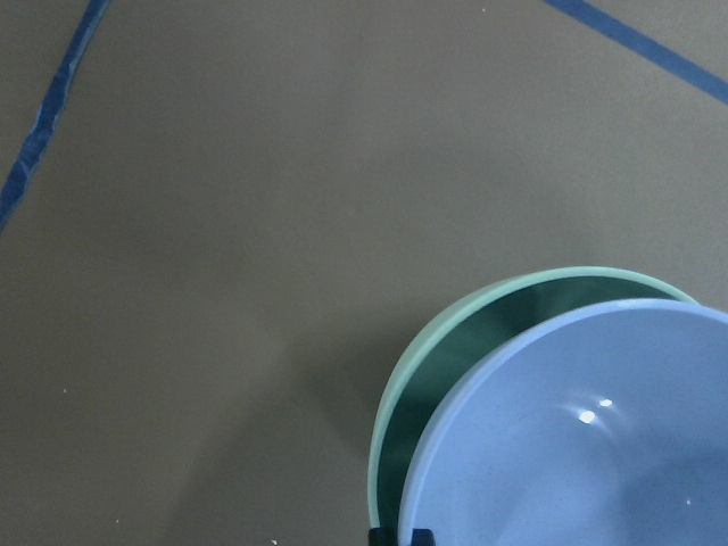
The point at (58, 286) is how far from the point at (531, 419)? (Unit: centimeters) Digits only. 20.8
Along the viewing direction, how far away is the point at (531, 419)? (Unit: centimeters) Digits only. 20.1
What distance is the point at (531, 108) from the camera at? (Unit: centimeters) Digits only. 25.3
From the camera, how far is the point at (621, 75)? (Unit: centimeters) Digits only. 25.7
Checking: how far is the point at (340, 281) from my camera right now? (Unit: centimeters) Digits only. 24.8
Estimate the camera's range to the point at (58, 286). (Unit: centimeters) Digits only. 23.5
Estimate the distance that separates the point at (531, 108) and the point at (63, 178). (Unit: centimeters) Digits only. 21.7
